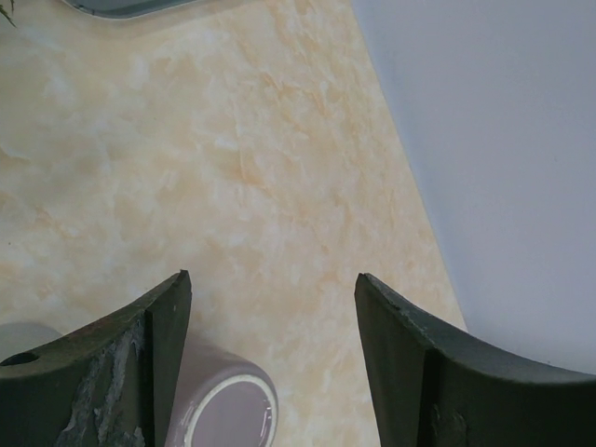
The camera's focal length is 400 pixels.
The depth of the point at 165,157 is 30.5cm.
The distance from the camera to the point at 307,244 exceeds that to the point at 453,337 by 32.8cm.
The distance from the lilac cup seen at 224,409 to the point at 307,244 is 20.5cm.
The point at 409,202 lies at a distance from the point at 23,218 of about 45.6cm.
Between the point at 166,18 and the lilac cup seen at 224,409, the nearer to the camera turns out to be the lilac cup seen at 224,409.
